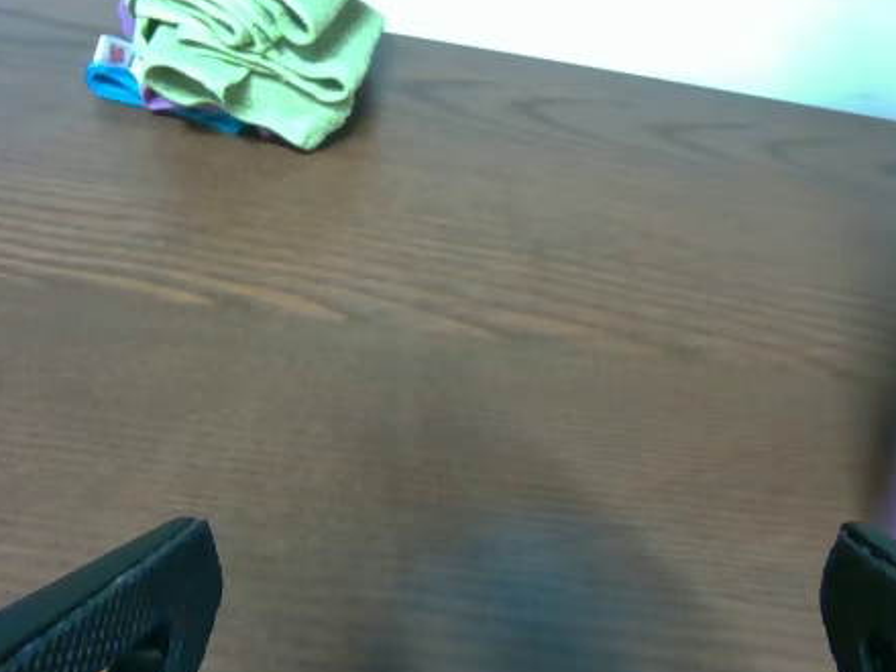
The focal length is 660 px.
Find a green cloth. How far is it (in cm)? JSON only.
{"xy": [259, 31], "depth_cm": 36.3}
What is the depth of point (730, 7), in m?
0.574
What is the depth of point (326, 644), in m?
0.212
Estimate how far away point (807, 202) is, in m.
0.482
